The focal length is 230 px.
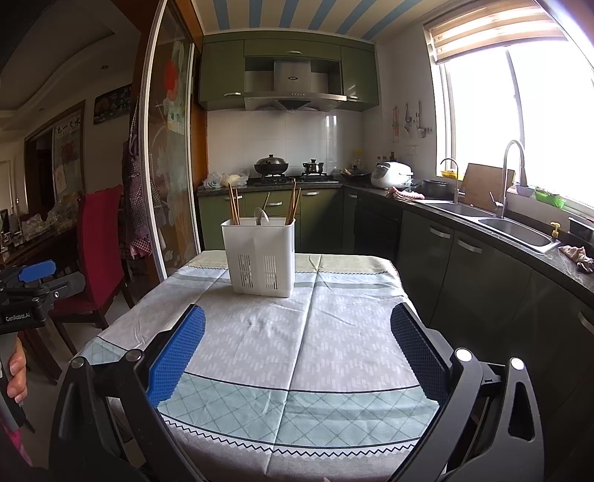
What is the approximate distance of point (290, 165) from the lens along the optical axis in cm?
233.0

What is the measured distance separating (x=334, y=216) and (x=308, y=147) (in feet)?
2.84

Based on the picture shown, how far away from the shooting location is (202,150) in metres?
1.99

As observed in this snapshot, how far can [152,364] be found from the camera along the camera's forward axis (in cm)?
6.2

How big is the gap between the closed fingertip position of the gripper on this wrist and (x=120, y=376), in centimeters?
10.0

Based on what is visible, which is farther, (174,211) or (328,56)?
(328,56)

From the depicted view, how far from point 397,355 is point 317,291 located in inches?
8.98

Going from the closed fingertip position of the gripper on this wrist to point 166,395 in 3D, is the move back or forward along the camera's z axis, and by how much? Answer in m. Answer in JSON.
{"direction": "back", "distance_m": 0.066}

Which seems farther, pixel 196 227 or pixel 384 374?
pixel 196 227

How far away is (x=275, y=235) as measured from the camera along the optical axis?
420 mm

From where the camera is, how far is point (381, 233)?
1.40 m

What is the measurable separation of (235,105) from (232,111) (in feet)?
0.42

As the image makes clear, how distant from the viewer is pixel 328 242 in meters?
2.13

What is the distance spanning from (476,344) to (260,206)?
1.77 m

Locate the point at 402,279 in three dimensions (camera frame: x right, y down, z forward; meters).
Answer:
(0.613, 0.200, 1.203)

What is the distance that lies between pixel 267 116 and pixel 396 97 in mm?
1325

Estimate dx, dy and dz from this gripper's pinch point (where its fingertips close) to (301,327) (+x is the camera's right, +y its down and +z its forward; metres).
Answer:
(0.009, 0.107, 0.251)

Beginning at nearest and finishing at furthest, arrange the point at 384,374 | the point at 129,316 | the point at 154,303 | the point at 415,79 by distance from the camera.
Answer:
1. the point at 384,374
2. the point at 129,316
3. the point at 154,303
4. the point at 415,79

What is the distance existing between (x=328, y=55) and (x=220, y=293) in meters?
2.31

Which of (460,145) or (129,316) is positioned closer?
(129,316)

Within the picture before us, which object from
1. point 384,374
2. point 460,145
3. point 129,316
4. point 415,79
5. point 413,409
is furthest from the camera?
point 415,79

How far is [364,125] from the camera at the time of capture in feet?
7.40

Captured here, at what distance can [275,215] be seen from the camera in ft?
6.37

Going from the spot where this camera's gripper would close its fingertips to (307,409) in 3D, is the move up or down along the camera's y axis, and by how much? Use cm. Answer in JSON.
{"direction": "down", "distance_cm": 16.4}

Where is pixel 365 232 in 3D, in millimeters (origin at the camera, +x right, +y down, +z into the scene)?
(513, -92, 1611)

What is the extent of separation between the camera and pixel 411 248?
3.578 feet

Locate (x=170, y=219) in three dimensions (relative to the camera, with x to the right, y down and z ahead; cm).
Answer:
(-74.0, -15.2, 121.6)
